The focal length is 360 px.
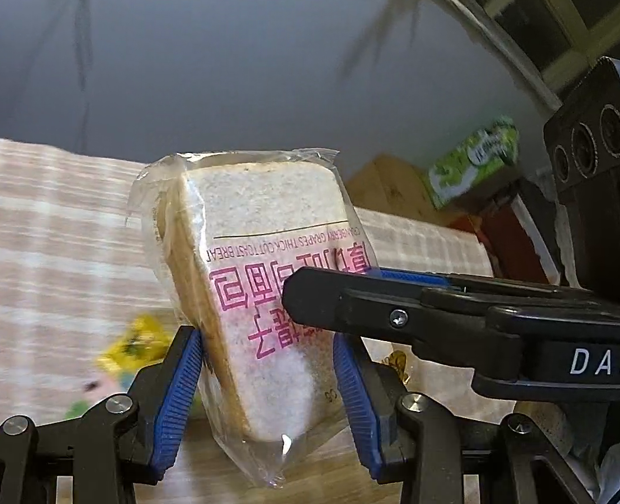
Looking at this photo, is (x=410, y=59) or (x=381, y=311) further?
(x=410, y=59)

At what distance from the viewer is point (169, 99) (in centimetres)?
63.3

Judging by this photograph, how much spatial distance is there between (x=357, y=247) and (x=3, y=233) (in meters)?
0.218

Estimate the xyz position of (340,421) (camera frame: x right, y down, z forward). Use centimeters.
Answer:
(1.3, 6.3, 12.4)

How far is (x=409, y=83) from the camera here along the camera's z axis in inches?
27.69

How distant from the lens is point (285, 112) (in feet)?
2.396

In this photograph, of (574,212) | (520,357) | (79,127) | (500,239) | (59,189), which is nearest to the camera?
(520,357)

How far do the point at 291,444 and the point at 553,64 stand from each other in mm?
2310

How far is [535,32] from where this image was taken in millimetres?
1333

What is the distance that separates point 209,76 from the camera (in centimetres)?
60.4

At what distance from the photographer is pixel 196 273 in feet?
0.354

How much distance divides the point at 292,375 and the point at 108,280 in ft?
0.509

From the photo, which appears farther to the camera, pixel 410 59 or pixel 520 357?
pixel 410 59

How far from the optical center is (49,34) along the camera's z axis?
41.7 cm

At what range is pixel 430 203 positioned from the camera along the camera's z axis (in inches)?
37.68

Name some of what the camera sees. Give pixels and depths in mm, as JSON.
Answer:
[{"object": "checked tablecloth", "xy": [30, 251], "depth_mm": 180}, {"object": "green carton", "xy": [470, 162], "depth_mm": 862}]

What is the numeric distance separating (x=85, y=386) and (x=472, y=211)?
3.432 ft

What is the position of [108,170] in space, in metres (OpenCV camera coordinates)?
(-0.149, -0.061, 0.236)
